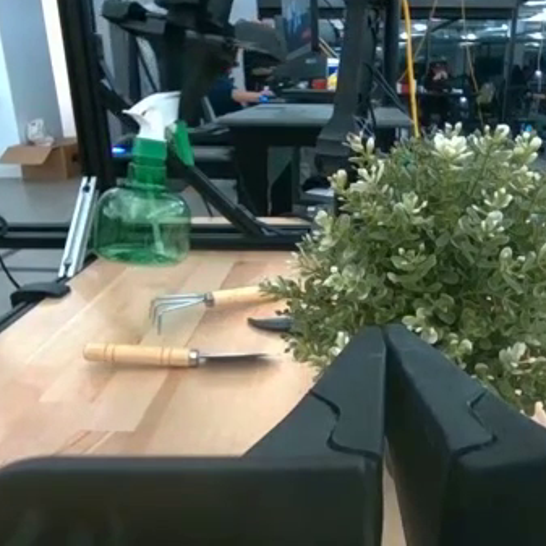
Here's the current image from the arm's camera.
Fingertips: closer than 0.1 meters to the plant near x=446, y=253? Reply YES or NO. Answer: NO
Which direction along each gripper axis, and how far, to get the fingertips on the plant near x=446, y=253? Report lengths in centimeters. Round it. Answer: You'd move 4 centimeters to the right, 3 centimeters down and 13 centimeters forward.
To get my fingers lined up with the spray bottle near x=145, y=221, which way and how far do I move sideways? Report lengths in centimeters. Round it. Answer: Approximately 18 centimeters to the left.
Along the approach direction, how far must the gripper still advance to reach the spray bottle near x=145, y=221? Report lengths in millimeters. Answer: 359 millimeters in the pointing direction.
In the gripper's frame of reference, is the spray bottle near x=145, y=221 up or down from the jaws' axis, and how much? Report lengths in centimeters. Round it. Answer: It's 8 centimeters down.
